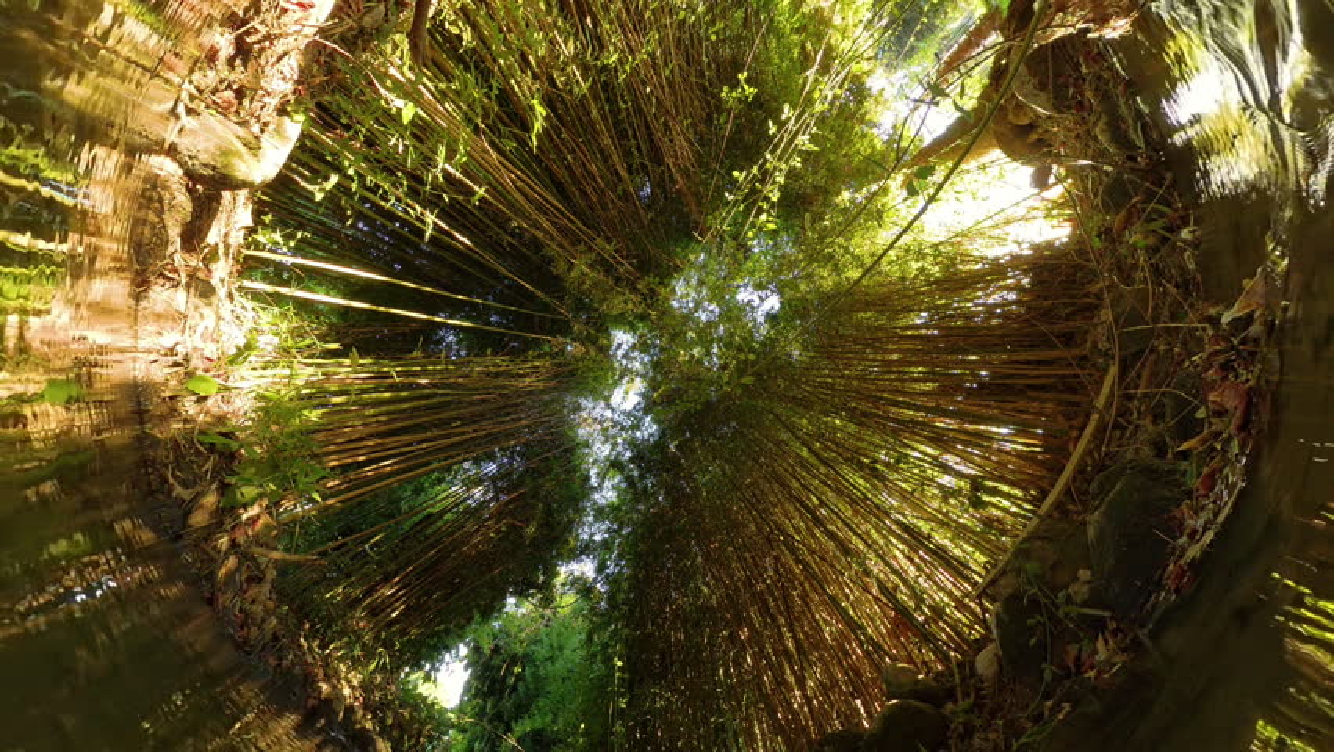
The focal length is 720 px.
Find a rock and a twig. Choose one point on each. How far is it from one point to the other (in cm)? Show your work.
Rock: at (1132, 530), depth: about 195.0 cm
Twig: at (1065, 473), depth: about 240.1 cm
Gap across the image: about 11.3 cm
Depth gap = 240.1 - 195.0 = 45.1 cm
Total distance = sqrt(gap across the image^2 + depth gap^2) = sqrt(11.3^2 + 45.1^2) = 46.5 cm
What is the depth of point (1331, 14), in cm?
143.5
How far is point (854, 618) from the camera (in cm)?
315.7
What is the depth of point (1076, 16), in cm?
214.8
